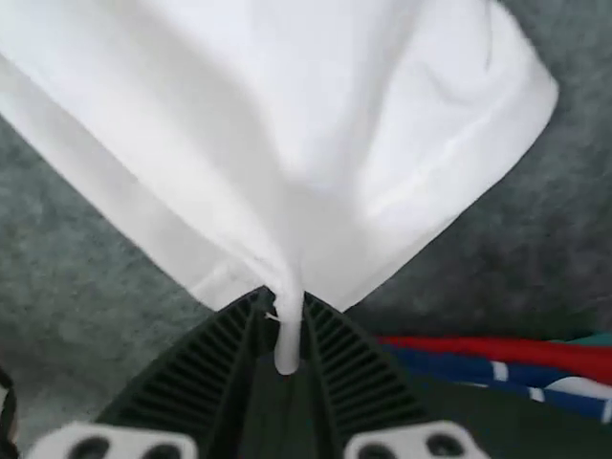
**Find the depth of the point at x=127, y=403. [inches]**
About 3.2 inches.

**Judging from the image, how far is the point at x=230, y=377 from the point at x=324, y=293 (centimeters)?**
About 7.8 centimeters.

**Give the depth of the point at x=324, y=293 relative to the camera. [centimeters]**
About 16.8 centimeters.

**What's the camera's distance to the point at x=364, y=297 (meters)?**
About 0.187 meters.

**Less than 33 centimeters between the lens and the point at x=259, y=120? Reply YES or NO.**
YES.

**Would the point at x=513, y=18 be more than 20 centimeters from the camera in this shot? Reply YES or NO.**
NO.

